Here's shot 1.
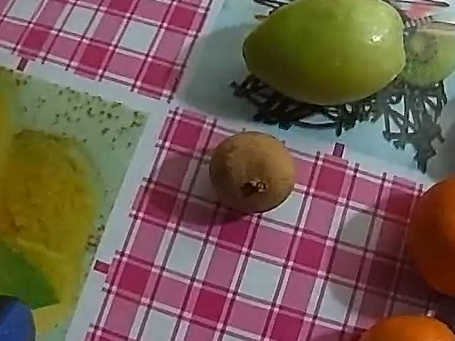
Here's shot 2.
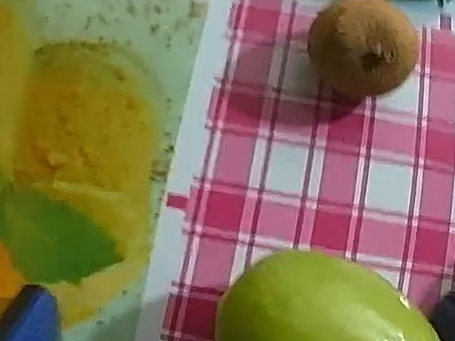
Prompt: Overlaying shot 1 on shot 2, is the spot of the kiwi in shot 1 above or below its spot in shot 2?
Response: below

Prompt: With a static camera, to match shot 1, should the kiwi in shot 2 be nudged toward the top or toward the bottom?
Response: toward the bottom

